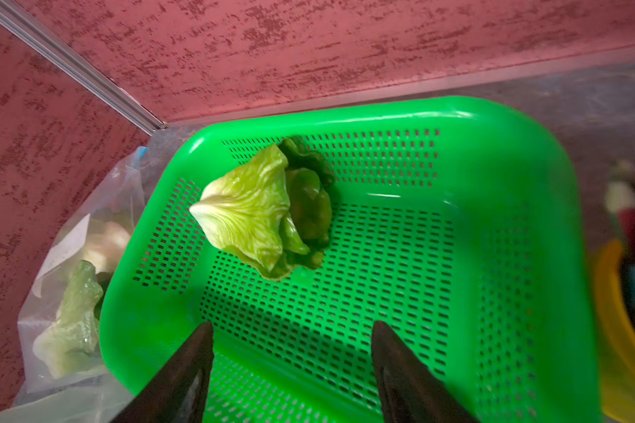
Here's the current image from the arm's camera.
how far is the green basket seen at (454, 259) in front of gripper along the direction its pointing
Measure in metres. Answer: 0.114 m.
How far does the arm still need to advance before the fingertips are even with the bright green chinese cabbage seen at (261, 213)? Measure in metres. Answer: 0.130 m.
what's the side-to-side gap from the fingers to the green basket
Measure in metres. Answer: 0.148 m right.
